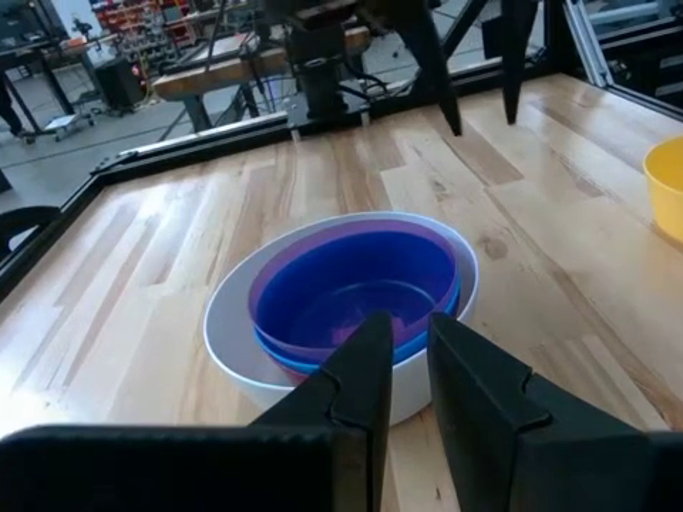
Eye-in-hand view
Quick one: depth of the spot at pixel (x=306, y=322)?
Maybe 318 millimetres.

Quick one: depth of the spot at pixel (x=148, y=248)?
Maybe 531 millimetres.

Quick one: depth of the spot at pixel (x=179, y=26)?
Maybe 3559 millimetres.

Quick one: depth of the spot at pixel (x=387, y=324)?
Maybe 98 millimetres.

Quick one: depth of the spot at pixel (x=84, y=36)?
Maybe 3542 millimetres.

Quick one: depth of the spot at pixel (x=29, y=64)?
Maybe 3711 millimetres.

